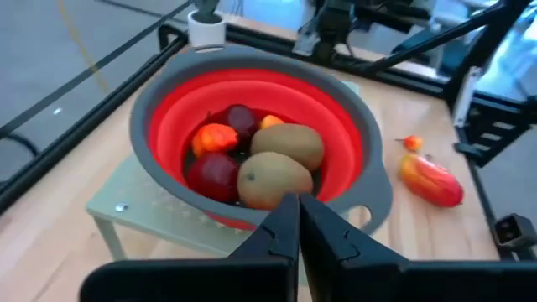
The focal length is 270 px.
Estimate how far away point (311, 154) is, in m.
0.25
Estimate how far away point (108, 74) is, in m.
1.95
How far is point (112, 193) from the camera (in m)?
0.24
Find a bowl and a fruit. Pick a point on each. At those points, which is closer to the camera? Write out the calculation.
Bowl: pixel (207, 80), depth ≈ 27.9 cm
Fruit: pixel (273, 176), depth ≈ 19.9 cm
Comparison: 19.9 < 27.9
Answer: fruit
